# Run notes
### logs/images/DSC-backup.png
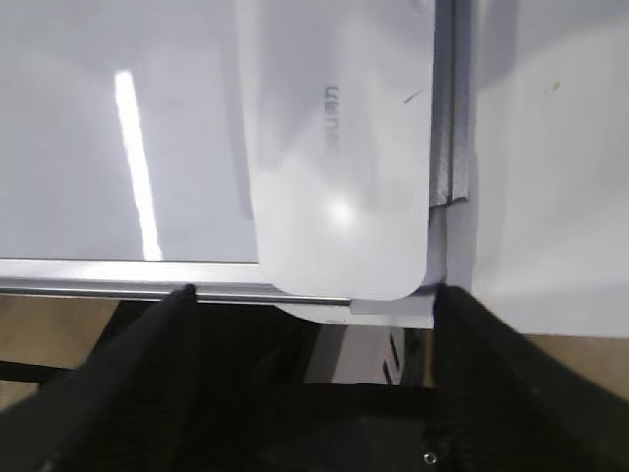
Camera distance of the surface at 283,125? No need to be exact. 159 mm
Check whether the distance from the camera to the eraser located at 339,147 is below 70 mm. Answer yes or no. No
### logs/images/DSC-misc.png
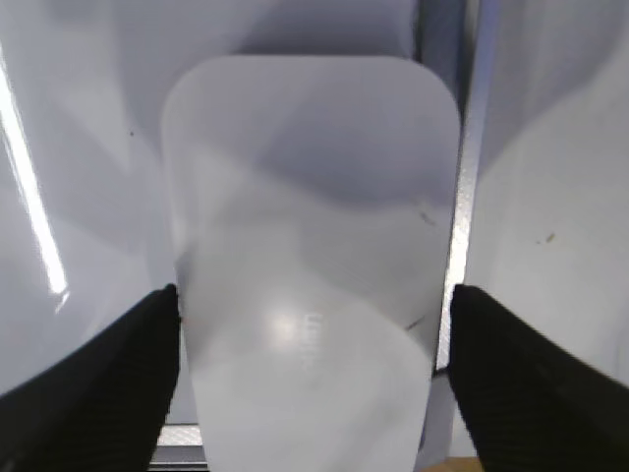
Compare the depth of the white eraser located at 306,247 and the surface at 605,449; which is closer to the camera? The surface at 605,449
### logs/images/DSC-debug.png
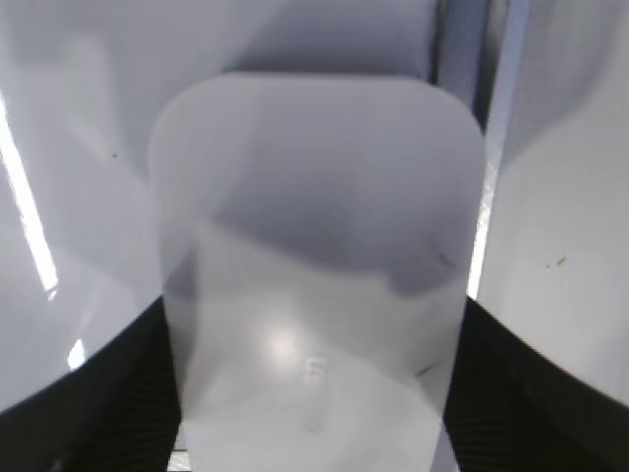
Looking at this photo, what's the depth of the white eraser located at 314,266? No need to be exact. 96 mm
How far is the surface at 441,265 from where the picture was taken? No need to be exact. 96 mm
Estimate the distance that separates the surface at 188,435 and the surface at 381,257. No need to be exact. 65 mm
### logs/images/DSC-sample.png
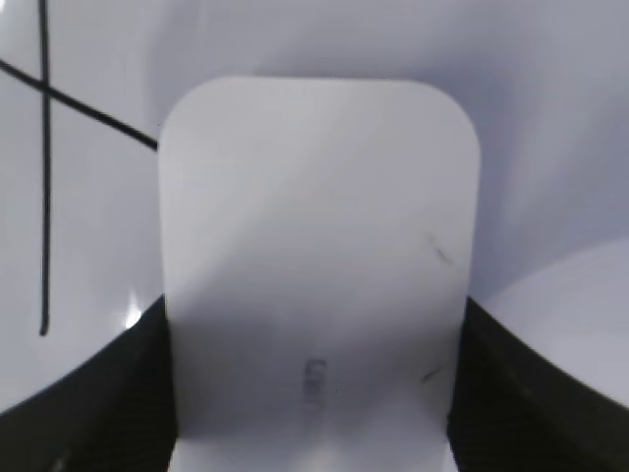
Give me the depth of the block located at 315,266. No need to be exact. 96 mm
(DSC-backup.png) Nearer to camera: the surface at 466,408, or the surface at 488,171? The surface at 466,408
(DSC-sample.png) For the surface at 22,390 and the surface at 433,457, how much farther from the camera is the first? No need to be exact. 44 mm
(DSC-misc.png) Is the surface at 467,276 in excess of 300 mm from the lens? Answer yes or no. No
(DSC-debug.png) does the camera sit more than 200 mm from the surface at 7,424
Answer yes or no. No
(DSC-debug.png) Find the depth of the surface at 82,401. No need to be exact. 73 mm
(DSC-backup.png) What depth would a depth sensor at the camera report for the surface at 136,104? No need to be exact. 205 mm
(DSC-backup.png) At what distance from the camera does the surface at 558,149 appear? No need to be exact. 184 mm
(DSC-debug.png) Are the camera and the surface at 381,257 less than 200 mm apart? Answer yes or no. Yes
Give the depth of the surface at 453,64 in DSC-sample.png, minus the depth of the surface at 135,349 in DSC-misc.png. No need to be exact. 23 mm
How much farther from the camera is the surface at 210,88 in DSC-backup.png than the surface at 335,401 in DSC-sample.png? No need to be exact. 93 mm
